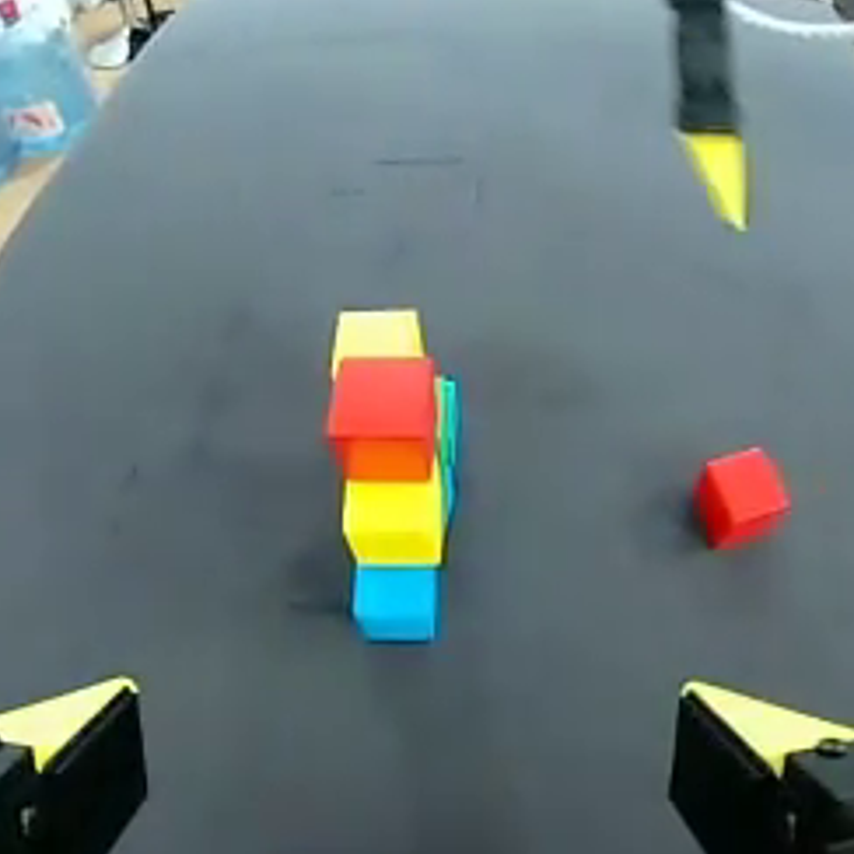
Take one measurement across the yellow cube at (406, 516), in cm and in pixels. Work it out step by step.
Actual size ≈ 3.2 cm
Edges: (344, 516), (442, 516)
Size in pixels = 442 − 344 = 98 px
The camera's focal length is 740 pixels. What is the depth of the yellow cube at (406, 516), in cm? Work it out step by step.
Distance = focal length × actual size ÷ size in pixels = 740 × 3.2 ÷ 98 = 24.2 cm
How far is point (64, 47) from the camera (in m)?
1.724
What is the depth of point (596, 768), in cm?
26.4
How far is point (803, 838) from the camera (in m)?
0.063
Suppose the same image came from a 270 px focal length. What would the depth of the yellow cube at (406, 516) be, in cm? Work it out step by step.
Distance = focal length × actual size ÷ size in pixels = 270 × 3.2 ÷ 98 = 8.8 cm
